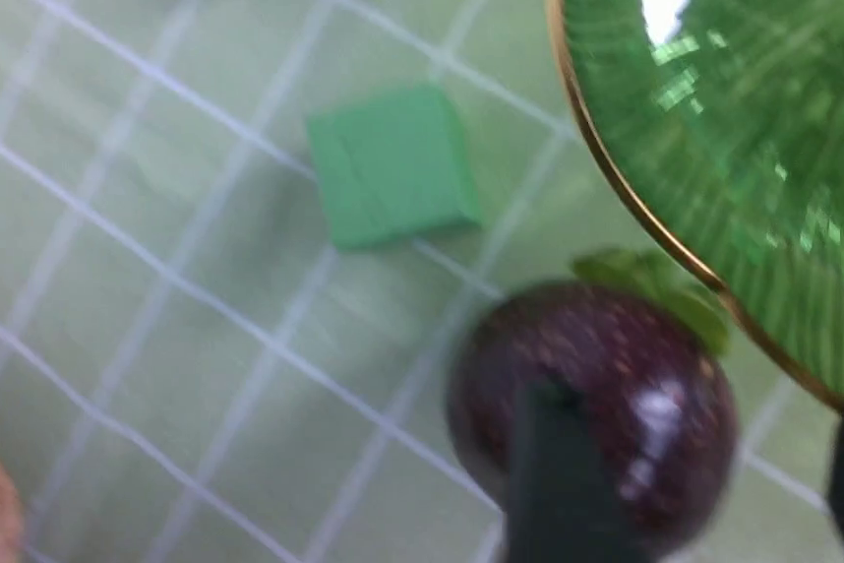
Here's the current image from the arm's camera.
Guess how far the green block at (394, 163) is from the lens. It's about 8.7 inches away.
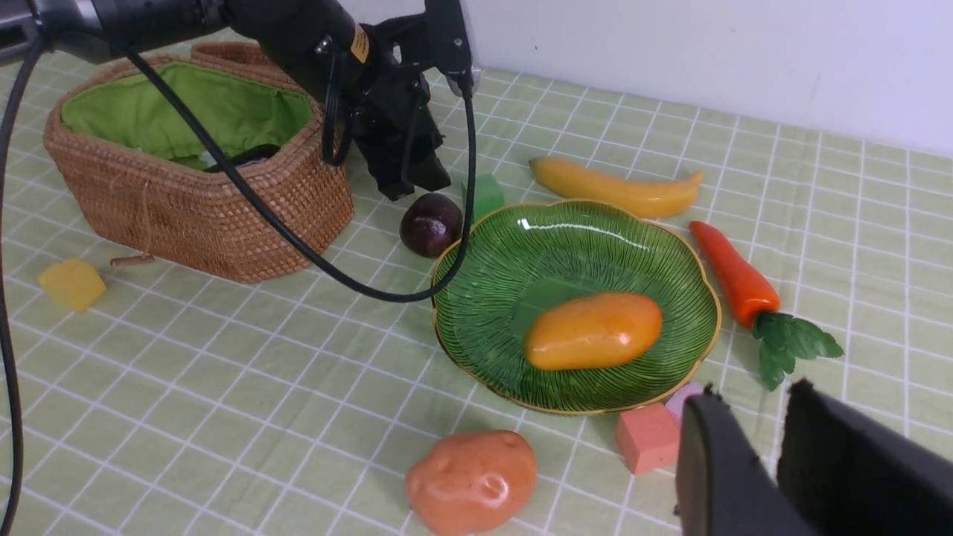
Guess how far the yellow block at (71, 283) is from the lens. It's about 24.6 inches away.
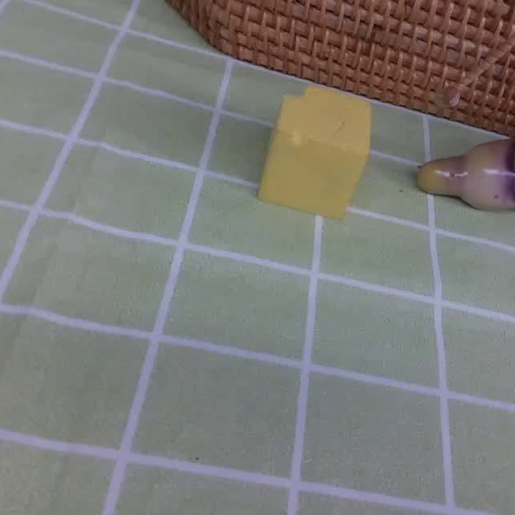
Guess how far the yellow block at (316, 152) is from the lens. It's about 10.2 inches away.
